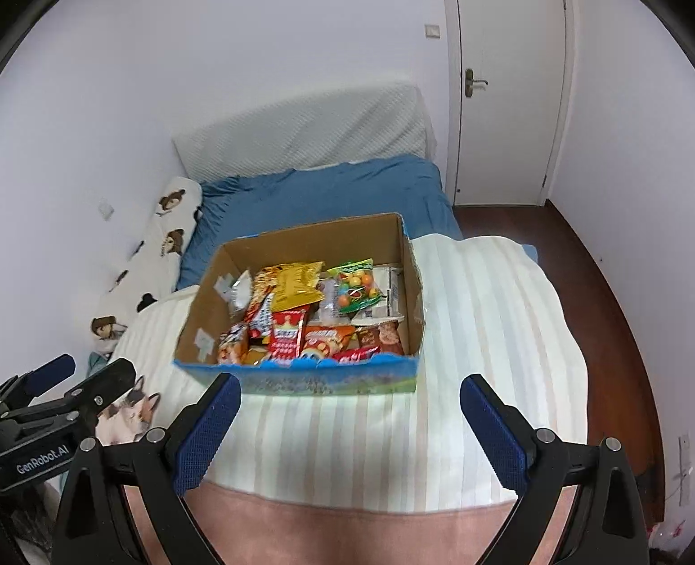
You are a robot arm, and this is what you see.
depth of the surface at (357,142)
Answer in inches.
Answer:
58.3 in
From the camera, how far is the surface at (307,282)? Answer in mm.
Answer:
449 mm
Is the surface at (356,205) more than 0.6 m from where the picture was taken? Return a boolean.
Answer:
true
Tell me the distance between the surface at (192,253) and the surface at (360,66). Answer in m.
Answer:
1.329 m
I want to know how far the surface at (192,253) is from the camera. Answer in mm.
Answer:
1211 mm
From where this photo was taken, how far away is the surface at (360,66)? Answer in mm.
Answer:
1187 mm
